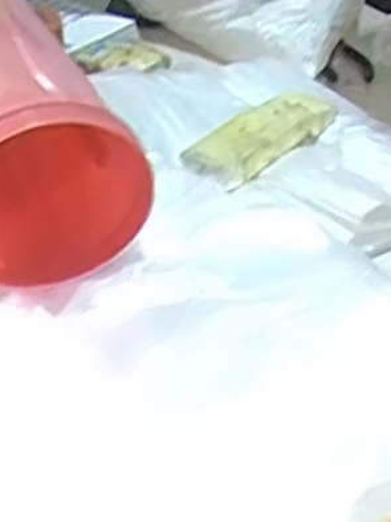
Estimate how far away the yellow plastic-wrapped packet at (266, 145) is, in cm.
84.1
